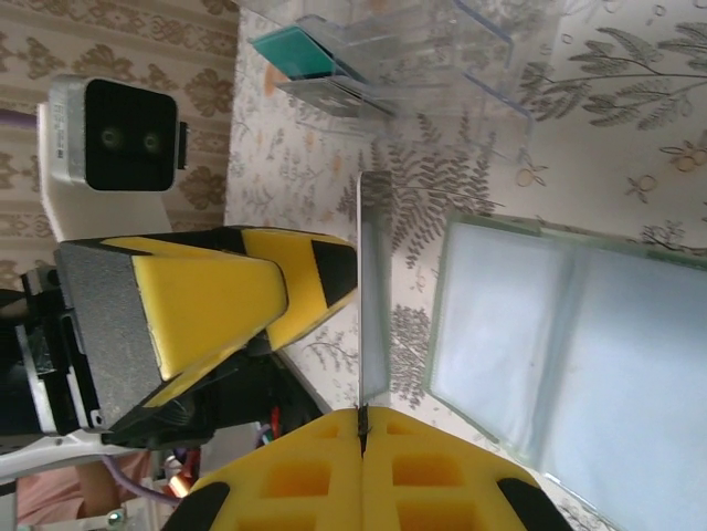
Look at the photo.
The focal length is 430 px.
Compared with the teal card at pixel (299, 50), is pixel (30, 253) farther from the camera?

yes

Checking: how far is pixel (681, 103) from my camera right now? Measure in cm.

14.3

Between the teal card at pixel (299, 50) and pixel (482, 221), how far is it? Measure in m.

0.152

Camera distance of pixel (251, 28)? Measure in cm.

52.7

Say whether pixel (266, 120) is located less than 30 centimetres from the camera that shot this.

no

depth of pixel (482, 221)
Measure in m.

0.211

